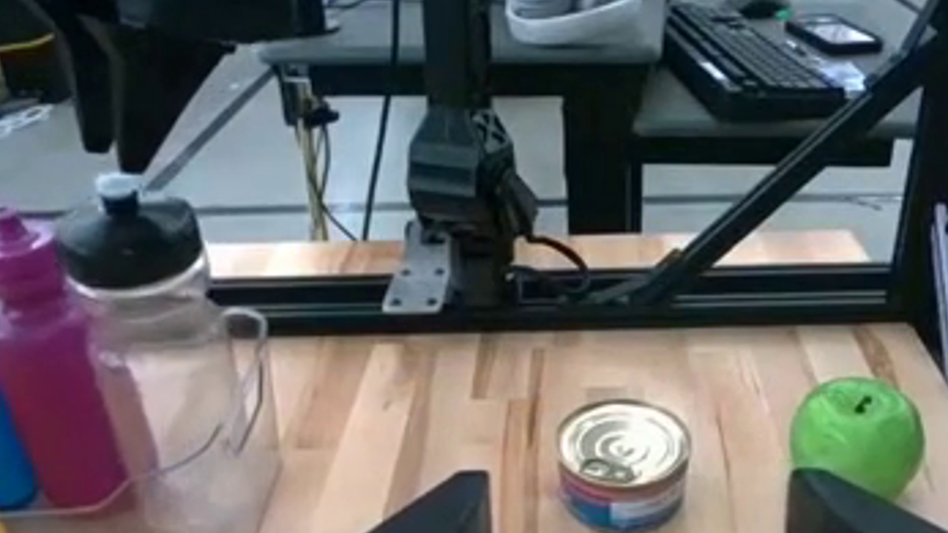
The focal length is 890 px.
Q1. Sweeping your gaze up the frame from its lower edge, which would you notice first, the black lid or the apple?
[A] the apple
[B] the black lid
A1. [A] the apple

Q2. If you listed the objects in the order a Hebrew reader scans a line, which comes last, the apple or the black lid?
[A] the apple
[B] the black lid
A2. [B] the black lid

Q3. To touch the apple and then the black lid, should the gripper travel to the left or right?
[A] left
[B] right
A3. [A] left

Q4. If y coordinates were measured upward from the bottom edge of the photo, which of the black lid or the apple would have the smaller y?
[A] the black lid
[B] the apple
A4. [B] the apple

